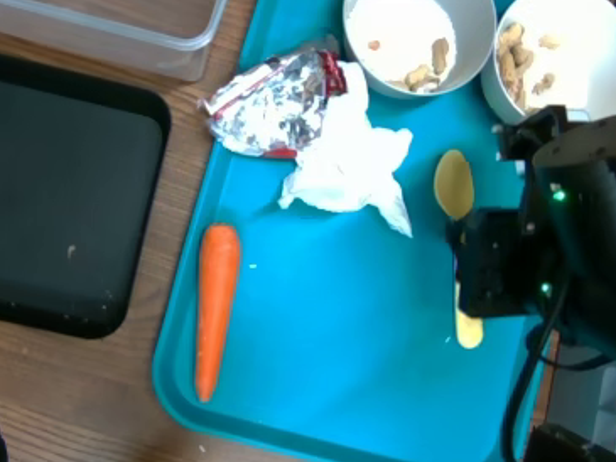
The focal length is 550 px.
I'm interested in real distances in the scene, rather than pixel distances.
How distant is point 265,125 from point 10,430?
0.997 feet

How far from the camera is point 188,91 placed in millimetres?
440

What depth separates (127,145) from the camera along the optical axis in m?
0.42

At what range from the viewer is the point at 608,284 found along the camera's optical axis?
26.3 cm

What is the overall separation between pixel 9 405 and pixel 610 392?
437 millimetres

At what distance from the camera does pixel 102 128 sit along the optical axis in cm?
42.3

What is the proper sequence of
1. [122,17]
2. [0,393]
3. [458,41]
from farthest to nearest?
[458,41] > [122,17] > [0,393]

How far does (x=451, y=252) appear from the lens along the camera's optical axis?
0.46 meters

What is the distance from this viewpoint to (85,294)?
1.347 feet

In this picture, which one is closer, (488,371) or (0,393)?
(0,393)

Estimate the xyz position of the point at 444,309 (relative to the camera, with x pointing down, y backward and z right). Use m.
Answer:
(0.065, -0.457, 0.111)

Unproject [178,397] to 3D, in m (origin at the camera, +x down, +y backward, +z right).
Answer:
(0.128, -0.412, -0.101)

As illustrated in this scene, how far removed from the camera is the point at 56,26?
36.0 centimetres

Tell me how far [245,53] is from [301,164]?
0.10 metres

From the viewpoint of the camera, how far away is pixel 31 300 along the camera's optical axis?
403 millimetres

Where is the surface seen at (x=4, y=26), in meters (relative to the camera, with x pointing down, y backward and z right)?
(-0.152, -0.393, -0.225)

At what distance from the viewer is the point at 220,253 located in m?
0.40

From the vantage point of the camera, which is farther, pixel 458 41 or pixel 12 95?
pixel 458 41

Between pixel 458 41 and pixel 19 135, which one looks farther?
pixel 458 41

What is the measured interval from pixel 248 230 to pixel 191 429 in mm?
162

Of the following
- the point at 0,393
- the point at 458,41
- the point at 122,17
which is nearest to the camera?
the point at 0,393

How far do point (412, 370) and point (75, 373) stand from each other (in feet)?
0.88

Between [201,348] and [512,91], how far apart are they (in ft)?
1.06
